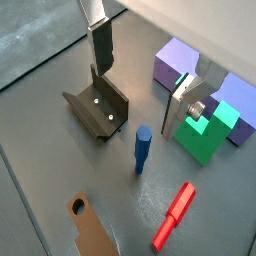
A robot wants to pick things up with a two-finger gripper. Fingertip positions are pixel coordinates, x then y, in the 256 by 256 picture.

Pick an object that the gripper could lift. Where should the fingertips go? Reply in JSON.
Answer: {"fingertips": [[128, 143], [156, 150]]}

